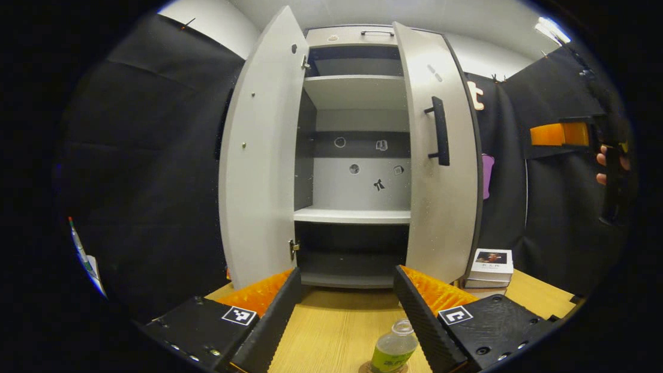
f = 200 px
[request] Distance of pixel (324, 122) from camera < 200 centimetres? Answer in JSON.
[reply] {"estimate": true}
[request] What's the distance from my viewpoint to the cabinet @ (355, 147) in cm? Answer in JSON.
[reply] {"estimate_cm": 69.9}
[request] Which one is more in the foreground, pixel (486, 301) or pixel (382, 202)? Answer in JSON.
[reply] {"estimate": "pixel (486, 301)"}
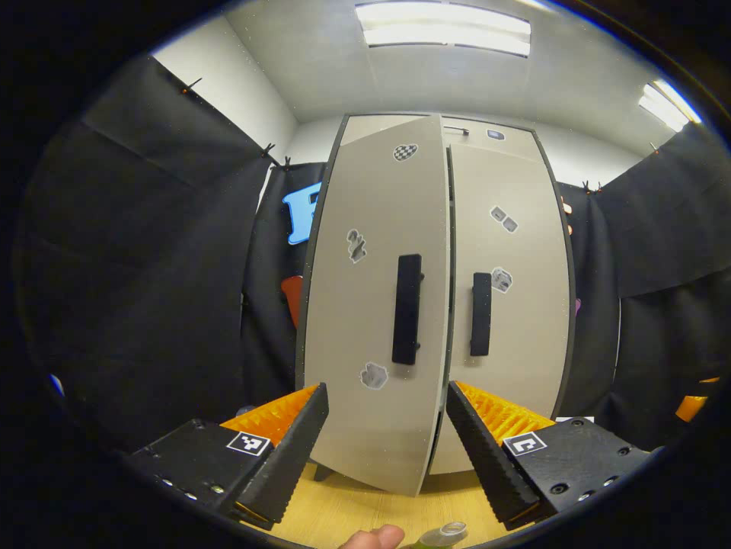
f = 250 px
[request] Distance of pixel (246, 119) from camera < 270 centimetres? Answer in JSON.
[reply] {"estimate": true}
[request] What's the distance from my viewpoint to pixel (499, 402) in cm? Answer in JSON.
[reply] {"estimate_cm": 10.0}
[request] Which one is more in the foreground, pixel (556, 273) or pixel (245, 177)? Answer in JSON.
[reply] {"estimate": "pixel (556, 273)"}
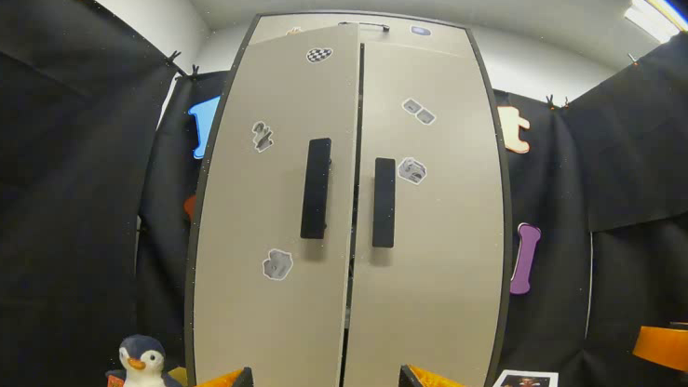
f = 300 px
[request] Distance of pixel (196, 130) from camera < 300 centimetres? Answer in JSON.
[reply] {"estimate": true}
[request] What's the distance from my viewpoint to pixel (205, 93) in cm? Answer in JSON.
[reply] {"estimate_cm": 118.8}
[request] Which one is more in the foreground, pixel (562, 361) or pixel (260, 206)? Answer in JSON.
[reply] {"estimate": "pixel (260, 206)"}
